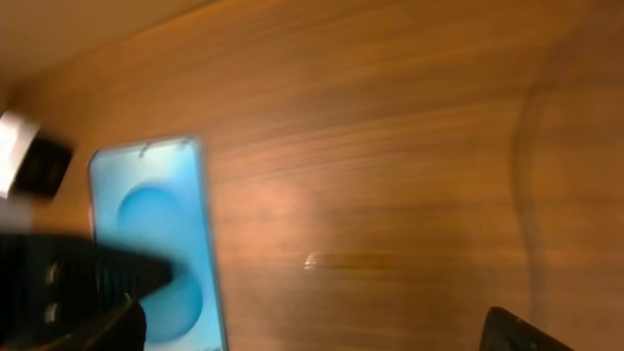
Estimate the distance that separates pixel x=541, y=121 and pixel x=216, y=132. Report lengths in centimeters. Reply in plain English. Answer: Measured point to point, pixel x=541, y=121 and pixel x=216, y=132 are 37.9 centimeters apart.
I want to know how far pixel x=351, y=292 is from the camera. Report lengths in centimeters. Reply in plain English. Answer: Relative to the camera, pixel x=351, y=292 sits at a depth of 39.3 centimeters.
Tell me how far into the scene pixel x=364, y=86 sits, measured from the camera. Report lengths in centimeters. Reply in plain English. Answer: The distance between the lens and pixel x=364, y=86 is 43.7 centimeters.
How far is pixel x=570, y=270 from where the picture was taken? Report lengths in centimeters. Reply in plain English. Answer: Looking through the camera, pixel x=570, y=270 is about 31.3 centimeters away.
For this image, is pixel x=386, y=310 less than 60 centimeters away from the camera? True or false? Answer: true
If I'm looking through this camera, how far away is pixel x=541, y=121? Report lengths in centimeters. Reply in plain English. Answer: Pixel x=541, y=121 lies at roughly 34.6 centimeters from the camera.
